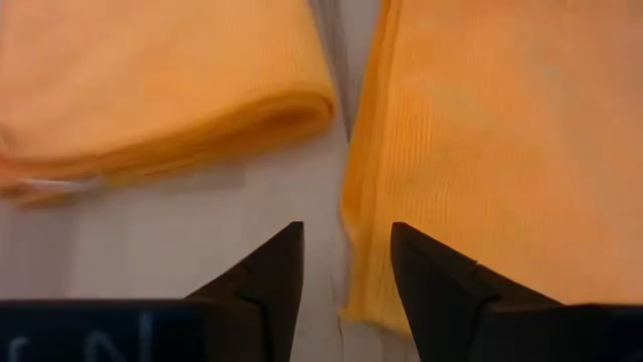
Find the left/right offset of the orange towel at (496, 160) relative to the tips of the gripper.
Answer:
6.3 cm right
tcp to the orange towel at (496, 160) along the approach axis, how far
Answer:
Approx. 3.7 cm
